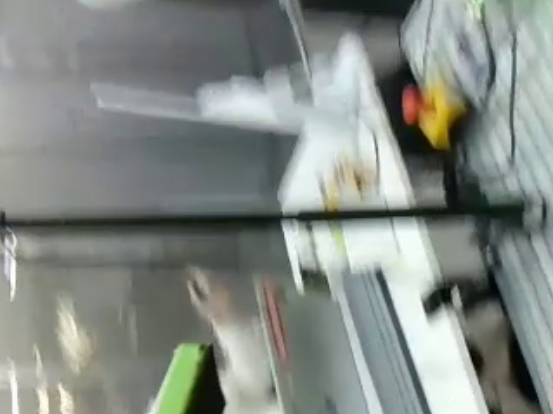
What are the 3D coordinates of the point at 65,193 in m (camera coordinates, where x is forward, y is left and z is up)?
(3.359, 1.186, 0.068)

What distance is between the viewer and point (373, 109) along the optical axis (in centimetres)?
105.4

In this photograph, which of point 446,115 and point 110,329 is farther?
point 110,329

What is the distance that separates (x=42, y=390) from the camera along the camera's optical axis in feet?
8.57

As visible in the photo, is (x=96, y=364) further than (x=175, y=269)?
No

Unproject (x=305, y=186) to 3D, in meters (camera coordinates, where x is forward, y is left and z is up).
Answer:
(1.380, -0.065, 0.046)

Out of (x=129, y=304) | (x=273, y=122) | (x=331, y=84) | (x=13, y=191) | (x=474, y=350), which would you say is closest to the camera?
(x=474, y=350)

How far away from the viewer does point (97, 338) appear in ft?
9.29

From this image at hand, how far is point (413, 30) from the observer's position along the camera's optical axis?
110.1 cm

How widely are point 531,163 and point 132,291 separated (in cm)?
249.5

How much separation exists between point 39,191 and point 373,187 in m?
2.71

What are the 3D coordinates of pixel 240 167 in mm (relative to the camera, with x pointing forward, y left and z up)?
(3881, 229, 247)

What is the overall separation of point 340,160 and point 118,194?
8.355ft

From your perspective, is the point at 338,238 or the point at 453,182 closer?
the point at 453,182

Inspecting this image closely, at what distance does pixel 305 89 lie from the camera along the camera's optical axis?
119.7 centimetres

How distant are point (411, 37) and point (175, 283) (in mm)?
2224

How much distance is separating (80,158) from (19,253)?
2.431ft

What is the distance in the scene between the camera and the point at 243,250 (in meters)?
3.27

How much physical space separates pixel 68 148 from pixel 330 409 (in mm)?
2870

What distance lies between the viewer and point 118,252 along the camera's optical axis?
3.13m

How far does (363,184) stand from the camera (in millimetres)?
1067

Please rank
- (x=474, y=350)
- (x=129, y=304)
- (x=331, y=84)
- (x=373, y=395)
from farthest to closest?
(x=129, y=304) > (x=331, y=84) > (x=373, y=395) > (x=474, y=350)

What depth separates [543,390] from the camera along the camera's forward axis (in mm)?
787
